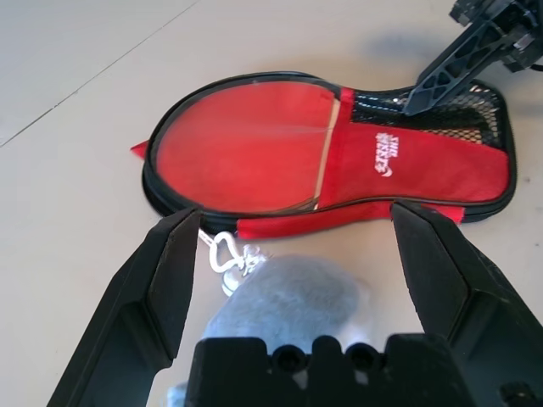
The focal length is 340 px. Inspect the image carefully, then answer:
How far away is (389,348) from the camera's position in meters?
0.060

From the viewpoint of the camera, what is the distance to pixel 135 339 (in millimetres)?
80

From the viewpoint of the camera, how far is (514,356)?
0.217 ft

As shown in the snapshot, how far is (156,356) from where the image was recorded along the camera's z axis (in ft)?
0.284

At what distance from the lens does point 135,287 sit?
0.260 ft

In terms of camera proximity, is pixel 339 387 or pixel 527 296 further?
pixel 527 296

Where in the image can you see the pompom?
[284, 292]

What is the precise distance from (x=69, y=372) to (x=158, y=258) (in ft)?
0.109

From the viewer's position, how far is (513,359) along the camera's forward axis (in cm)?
6.6

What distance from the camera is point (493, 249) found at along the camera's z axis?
21.0 centimetres

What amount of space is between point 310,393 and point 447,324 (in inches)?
1.88

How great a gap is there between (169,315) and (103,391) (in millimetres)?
26

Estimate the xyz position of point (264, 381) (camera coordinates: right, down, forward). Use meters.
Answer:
(-0.001, 0.030, 0.056)

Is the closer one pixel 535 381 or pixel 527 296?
pixel 535 381

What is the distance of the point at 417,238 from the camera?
10.3cm

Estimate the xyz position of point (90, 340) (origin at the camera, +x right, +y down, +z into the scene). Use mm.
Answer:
(-37, 27, 67)

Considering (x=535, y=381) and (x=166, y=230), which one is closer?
(x=535, y=381)
